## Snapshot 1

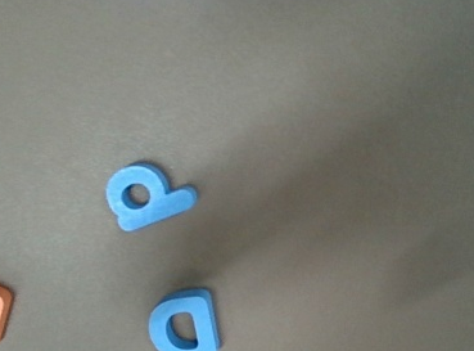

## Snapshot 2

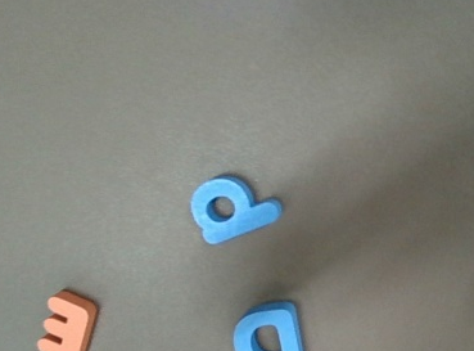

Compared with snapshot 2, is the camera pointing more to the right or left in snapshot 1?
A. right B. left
A

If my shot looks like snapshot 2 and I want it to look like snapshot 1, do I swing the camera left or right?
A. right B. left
A

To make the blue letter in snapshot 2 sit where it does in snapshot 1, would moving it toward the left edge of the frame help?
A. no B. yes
B

